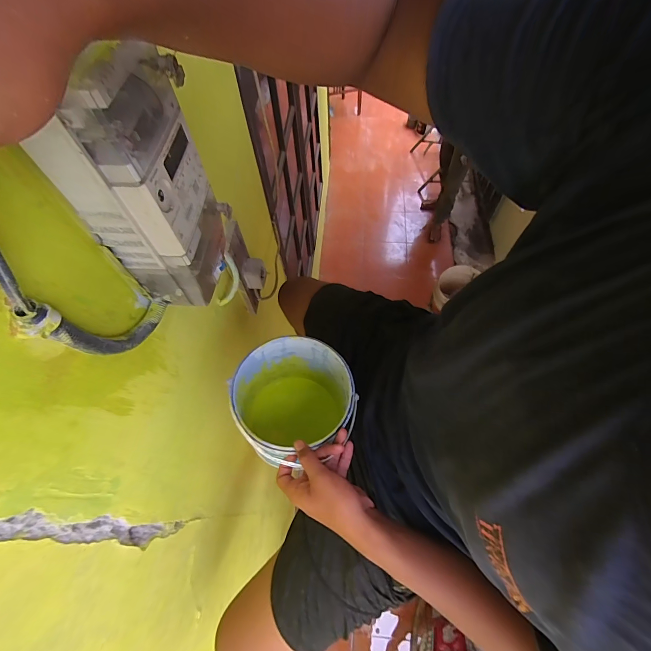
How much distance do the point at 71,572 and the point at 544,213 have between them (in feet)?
1.825

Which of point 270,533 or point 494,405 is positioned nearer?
point 494,405

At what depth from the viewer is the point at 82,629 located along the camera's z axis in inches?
14.87

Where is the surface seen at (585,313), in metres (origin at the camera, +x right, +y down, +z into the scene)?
(0.149, -0.007, 0.190)

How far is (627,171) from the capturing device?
175 millimetres

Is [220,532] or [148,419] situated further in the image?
[220,532]

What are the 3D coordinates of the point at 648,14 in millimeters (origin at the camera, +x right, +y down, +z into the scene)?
(154, -148, 158)

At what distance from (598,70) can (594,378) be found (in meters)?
0.163

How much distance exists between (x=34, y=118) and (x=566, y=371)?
291mm

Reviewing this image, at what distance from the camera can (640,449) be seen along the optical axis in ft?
0.525

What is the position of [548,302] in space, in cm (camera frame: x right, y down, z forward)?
(14.2, -1.5, 21.1)

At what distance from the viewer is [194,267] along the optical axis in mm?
421

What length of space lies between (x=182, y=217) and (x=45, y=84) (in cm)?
24.4

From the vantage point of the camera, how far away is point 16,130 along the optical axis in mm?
135

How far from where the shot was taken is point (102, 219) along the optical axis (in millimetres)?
334

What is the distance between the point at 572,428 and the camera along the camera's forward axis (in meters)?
0.190

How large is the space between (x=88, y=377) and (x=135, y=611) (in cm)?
36.4

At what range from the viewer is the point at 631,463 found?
163mm

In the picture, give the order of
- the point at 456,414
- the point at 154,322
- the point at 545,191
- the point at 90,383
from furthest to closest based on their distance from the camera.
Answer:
the point at 154,322
the point at 90,383
the point at 456,414
the point at 545,191

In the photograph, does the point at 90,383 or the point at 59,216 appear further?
the point at 90,383

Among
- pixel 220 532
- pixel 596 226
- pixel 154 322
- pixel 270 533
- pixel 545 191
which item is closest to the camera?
pixel 596 226

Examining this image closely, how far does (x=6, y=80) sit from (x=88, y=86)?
145mm

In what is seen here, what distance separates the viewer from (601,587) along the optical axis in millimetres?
181
